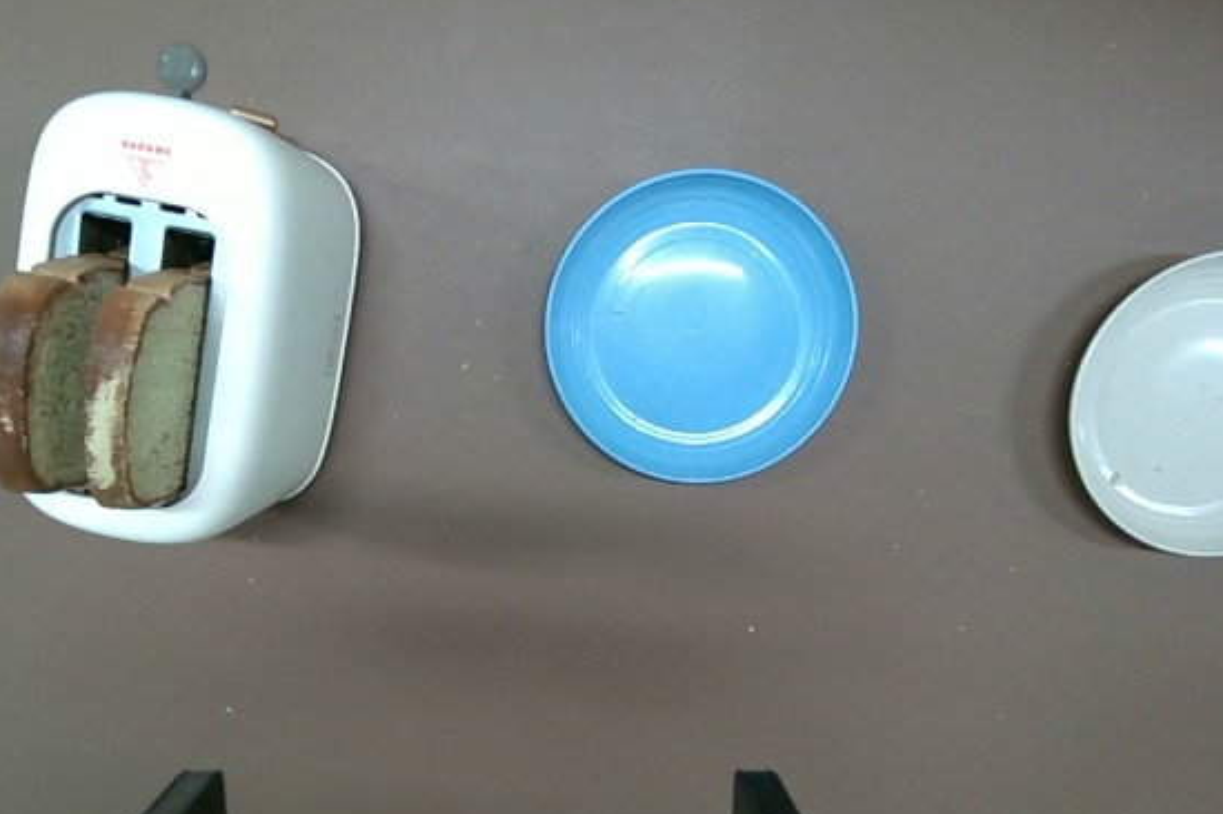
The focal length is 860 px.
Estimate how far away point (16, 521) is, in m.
0.607
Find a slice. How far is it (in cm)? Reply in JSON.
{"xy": [43, 314], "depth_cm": 35.6}
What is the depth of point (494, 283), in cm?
57.1
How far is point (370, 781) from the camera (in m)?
0.632
